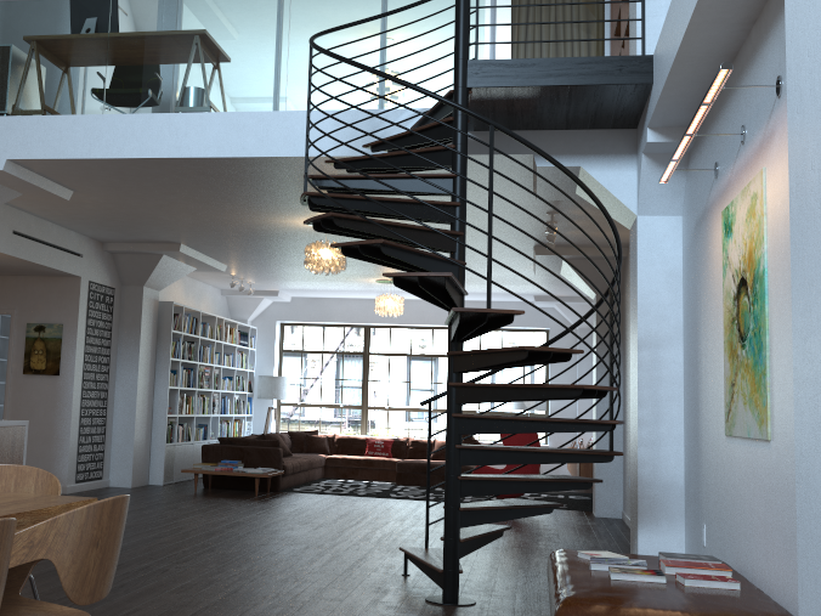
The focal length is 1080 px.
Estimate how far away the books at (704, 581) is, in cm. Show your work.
Edges: (675, 580), (740, 584)
Real size ≈ 27.3 cm
Size in the image = √((740 − 675)² + (584 − 580)²) = 65 px
Distance = focal length × real size / size in the image = 1080 × 27.3 / 65 = 453.6 cm
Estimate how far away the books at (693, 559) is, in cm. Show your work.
Edges: (658, 559), (726, 564)
Real size ≈ 32.2 cm
Size in the image = √((726 − 658)² + (564 − 559)²) = 68 px
Distance = focal length × real size / size in the image = 1080 × 32.2 / 68 = 511.4 cm
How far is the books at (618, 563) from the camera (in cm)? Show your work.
Edges: (590, 564), (647, 564)
Real size ≈ 25.9 cm
Size in the image = 647 − 590 = 57 px
Distance = focal length × real size / size in the image = 1080 × 25.9 / 57 = 490.7 cm
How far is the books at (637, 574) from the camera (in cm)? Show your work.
Edges: (609, 574), (666, 577)
Real size ≈ 24.4 cm
Size in the image = √((666 − 609)² + (577 − 574)²) = 57 px
Distance = focal length × real size / size in the image = 1080 × 24.4 / 57 = 462.3 cm
